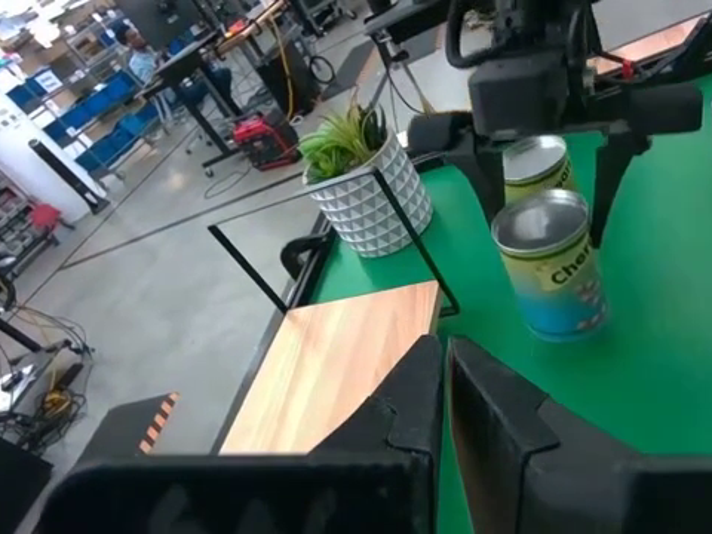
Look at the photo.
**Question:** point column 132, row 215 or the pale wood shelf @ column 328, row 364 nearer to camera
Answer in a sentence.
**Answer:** Out of point column 132, row 215 and the pale wood shelf @ column 328, row 364, closest to the camera is the pale wood shelf @ column 328, row 364.

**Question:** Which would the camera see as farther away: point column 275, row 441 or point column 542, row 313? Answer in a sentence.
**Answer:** As for point column 275, row 441 and point column 542, row 313, the farther away is point column 275, row 441.

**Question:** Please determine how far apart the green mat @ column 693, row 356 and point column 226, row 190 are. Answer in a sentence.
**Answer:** Point column 226, row 190 lies at a distance from the green mat @ column 693, row 356 of about 169.0 in.

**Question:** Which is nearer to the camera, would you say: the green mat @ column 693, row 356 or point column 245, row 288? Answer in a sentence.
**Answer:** Between the green mat @ column 693, row 356 and point column 245, row 288, the one that comes first in depth is the green mat @ column 693, row 356.

